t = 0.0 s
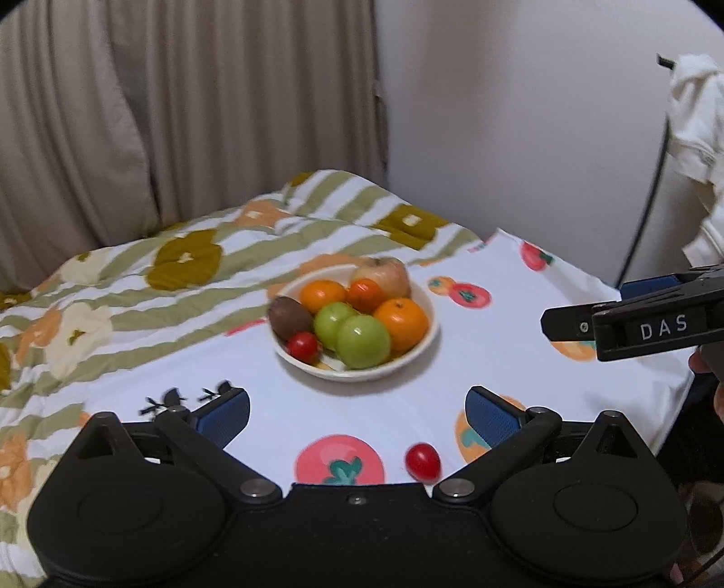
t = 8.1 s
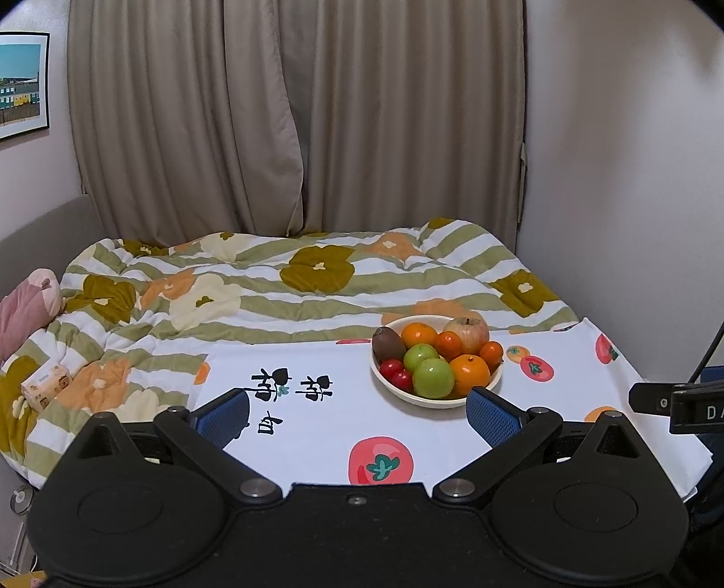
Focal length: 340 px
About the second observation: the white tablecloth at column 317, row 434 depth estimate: 0.407m.
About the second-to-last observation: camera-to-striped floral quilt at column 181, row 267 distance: 0.885m.
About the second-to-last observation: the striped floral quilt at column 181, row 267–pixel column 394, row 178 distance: 1.041m.
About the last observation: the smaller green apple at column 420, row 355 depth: 0.451m.
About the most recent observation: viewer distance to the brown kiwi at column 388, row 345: 0.478m.
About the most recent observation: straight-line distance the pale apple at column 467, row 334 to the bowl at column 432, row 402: 0.124m.
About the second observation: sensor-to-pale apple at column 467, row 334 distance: 0.471m.
